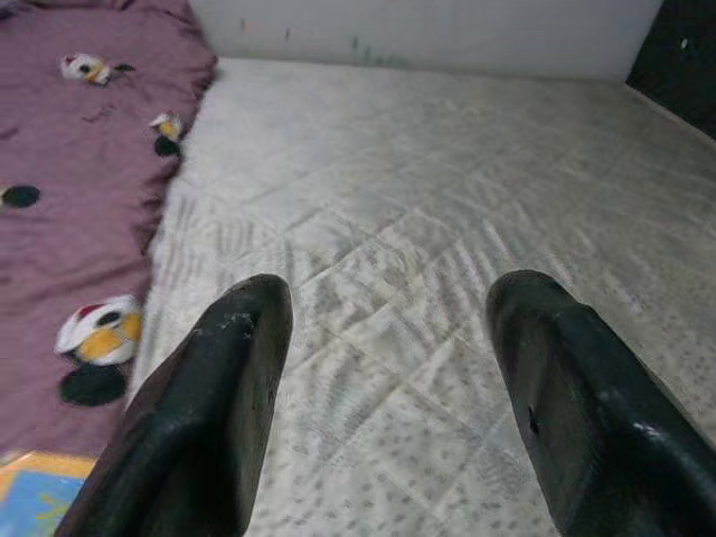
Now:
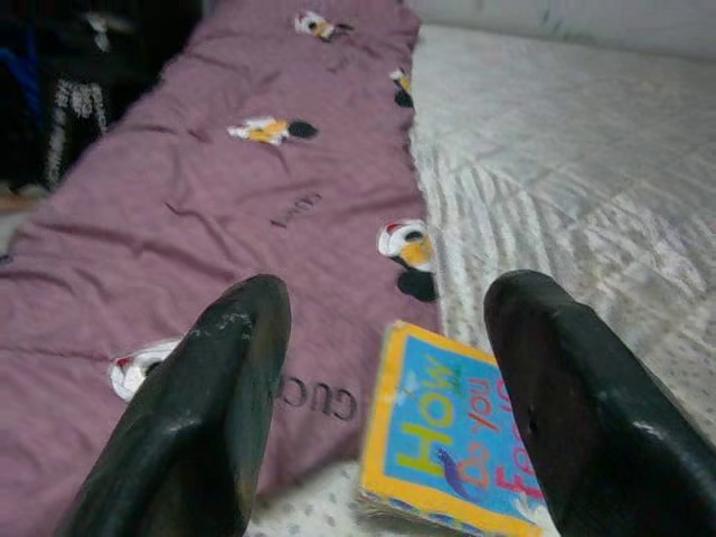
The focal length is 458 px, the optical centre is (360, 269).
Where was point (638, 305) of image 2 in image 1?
[369, 360]
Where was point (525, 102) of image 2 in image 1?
[315, 134]
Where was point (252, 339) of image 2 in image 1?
on the gripper
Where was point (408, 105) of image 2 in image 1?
[170, 153]
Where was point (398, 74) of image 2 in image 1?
[162, 119]
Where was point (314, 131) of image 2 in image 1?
[37, 196]
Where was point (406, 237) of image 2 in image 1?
[98, 322]
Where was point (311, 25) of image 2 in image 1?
[82, 68]
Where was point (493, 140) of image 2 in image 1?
[267, 181]
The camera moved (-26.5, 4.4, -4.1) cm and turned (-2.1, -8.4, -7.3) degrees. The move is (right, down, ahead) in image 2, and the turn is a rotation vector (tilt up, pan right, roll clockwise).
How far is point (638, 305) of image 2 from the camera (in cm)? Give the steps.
Match in image 1: (369, 360)
Lens distortion: small
Corrected for the turn = (369, 360) rotated by (2.1, 8.4, 7.3) degrees = (426, 348)
Disparity in x = 426 - 638 = -212 px
Pixels from centre = 426 - 360 = 66 px
Depth = (focal length × move right - pixels from centre × move ahead) / disparity = (458 × (-26.5) - 66 × (-4.1)) / (-212) = (-12137 - (-270.6)) / (-212) = -11866.4 / (-212) = 56.0 cm
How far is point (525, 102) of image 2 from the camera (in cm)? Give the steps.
Match in image 1: (315, 134)
Lens distortion: small
Corrected for the turn = (315, 134) rotated by (2.1, 8.4, 7.3) degrees = (401, 115)
Disparity in x = 401 - 525 = -124 px
Pixels from centre = 401 - 360 = 41 px
Depth = (focal length × move right - pixels from centre × move ahead) / disparity = (458 × (-26.5) - 41 × (-4.1)) / (-124) = (-12137 - (-168.1)) / (-124) = -11968.9 / (-124) = 96.5 cm
